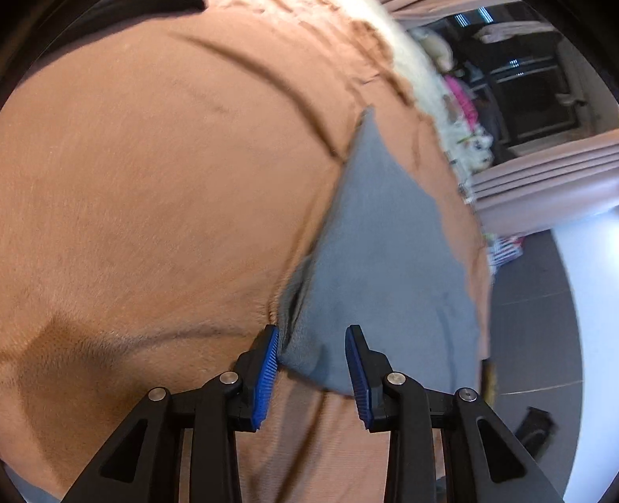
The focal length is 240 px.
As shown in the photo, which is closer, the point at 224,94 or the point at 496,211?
the point at 224,94

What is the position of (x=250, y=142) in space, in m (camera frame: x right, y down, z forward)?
(-0.040, -0.074, 0.150)

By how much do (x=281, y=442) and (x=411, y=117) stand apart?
2.172ft

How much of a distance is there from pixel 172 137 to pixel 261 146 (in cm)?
6.4

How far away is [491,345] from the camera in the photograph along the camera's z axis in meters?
1.314

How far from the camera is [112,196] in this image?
0.082 meters

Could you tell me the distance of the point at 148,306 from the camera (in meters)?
0.084

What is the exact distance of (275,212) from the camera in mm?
150

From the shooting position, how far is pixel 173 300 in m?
0.094

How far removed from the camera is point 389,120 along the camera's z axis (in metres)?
0.424

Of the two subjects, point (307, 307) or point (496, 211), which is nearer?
point (307, 307)

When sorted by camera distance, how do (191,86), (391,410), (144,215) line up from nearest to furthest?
(391,410), (144,215), (191,86)

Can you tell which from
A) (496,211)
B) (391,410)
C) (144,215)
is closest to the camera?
(391,410)

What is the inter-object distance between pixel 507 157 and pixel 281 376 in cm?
230.7

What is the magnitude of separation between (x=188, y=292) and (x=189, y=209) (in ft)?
0.135

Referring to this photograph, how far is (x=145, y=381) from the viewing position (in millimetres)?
73

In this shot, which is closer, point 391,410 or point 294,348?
point 391,410

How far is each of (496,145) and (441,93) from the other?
0.695 meters

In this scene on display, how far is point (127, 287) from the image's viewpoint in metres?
0.080

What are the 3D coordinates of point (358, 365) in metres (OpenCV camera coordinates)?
(0.018, 0.042, 0.082)

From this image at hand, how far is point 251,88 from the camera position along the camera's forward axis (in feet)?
0.534

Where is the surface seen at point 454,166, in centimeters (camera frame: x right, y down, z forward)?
(50.3, -30.7, 70.8)

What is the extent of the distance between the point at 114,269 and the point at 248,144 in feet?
0.371
